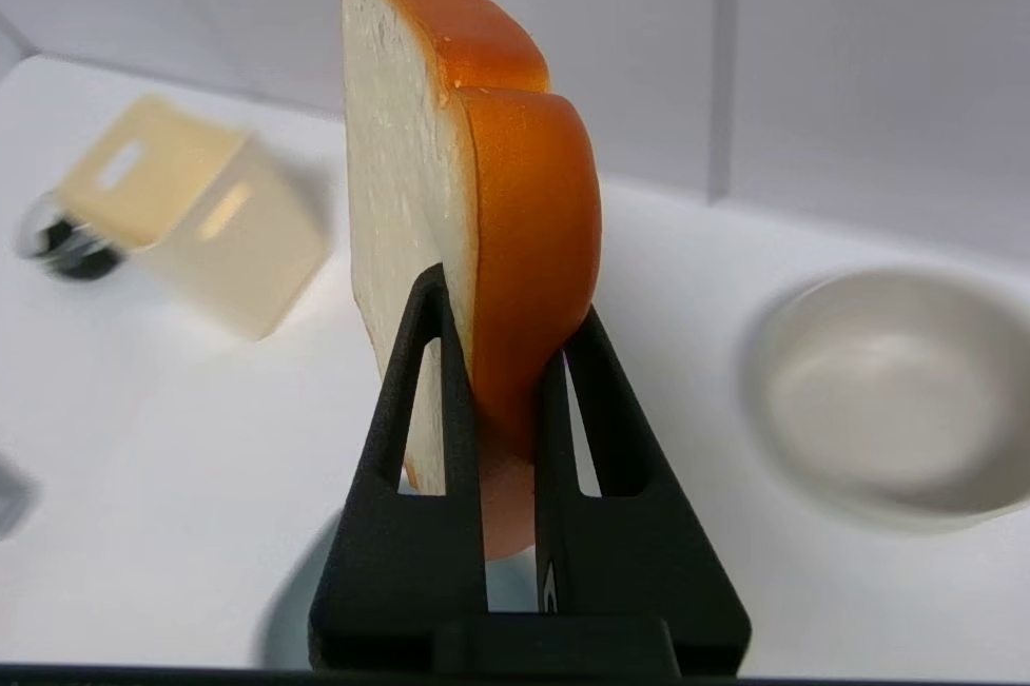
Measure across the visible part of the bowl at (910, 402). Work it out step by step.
Physical size ≈ 11.4 cm
Edge pixels: (866, 513), (958, 282)
Size in pixels = √((958 - 866)² + (513 - 282)²) = 249 px
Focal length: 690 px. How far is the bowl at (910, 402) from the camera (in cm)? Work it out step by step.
Distance = focal length × physical size / size in pixels = 690 × 11.4 / 249 = 31.6 cm
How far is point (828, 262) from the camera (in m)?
0.395
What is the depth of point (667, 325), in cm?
40.8
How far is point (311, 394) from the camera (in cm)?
45.2
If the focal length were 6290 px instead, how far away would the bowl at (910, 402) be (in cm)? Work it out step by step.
Distance = focal length × physical size / size in pixels = 6290 × 11.4 / 249 = 288.0 cm
